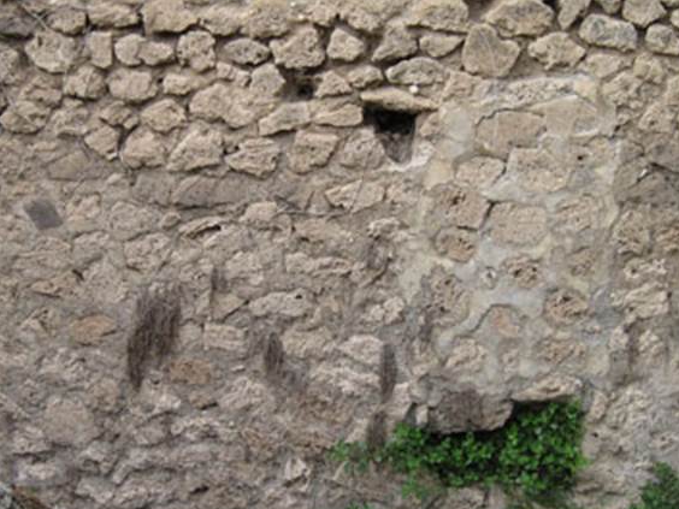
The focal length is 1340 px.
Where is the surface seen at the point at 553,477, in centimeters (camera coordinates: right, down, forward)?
(74, 77, 476)

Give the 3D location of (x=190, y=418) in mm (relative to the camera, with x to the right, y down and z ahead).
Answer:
(-526, 578, 4777)

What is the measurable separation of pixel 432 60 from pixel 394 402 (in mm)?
1194

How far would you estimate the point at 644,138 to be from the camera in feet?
15.0

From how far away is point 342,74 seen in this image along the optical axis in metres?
4.64

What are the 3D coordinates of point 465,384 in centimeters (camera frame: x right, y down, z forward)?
(43, 45, 471)

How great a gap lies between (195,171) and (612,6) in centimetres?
153

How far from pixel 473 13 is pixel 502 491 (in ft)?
5.46

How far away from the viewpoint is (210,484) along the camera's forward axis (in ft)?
15.8

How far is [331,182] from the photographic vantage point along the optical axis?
4.66 meters

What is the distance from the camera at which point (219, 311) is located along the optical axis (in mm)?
4727

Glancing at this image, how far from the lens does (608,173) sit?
4594 millimetres

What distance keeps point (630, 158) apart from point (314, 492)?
1598 millimetres

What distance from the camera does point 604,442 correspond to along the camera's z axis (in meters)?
4.72

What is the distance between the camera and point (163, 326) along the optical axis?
4.74 metres

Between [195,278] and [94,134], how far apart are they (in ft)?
2.04

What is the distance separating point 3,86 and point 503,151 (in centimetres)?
178

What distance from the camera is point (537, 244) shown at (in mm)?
4635
